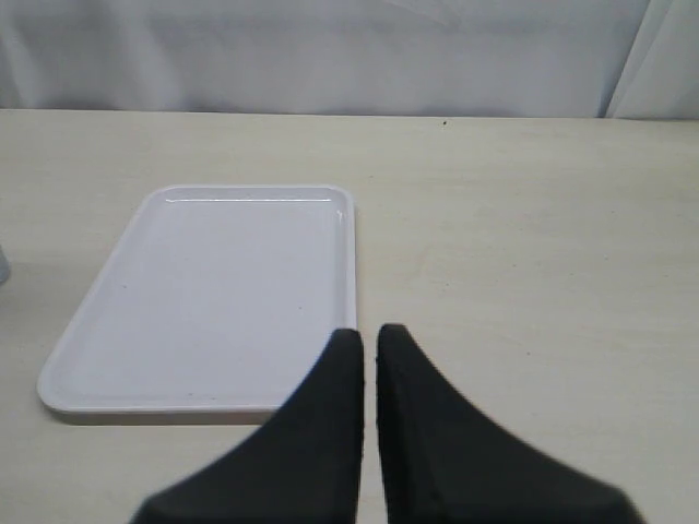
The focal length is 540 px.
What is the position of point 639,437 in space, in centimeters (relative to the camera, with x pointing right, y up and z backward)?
(17.7, -12.1, -33.0)

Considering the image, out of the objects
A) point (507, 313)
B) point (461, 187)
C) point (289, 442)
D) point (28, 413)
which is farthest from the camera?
point (461, 187)

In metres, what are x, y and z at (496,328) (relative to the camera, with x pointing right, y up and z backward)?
(0.111, -0.067, -0.404)

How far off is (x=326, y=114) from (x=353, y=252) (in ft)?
1.126

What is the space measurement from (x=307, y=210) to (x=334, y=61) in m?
0.268

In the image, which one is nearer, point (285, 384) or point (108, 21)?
point (285, 384)

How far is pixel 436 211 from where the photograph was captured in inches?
21.26

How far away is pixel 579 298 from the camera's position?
0.434m

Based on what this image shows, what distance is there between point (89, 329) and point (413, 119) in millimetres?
504

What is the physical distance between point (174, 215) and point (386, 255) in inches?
8.13

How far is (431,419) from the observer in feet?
0.250

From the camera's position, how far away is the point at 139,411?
12.89 inches

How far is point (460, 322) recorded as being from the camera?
407 mm

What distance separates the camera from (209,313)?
408 mm

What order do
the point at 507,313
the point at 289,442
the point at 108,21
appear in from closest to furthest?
the point at 289,442 < the point at 507,313 < the point at 108,21

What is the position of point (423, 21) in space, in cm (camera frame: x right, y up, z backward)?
(9.2, 26.8, -66.5)

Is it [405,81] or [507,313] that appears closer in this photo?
[507,313]

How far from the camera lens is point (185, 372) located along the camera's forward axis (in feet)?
1.184

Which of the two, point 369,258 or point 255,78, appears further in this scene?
point 255,78

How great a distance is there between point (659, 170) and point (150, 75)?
642 millimetres

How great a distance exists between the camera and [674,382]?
365mm

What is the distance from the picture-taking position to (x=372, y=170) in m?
0.612

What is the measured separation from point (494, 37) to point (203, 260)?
18.08 inches
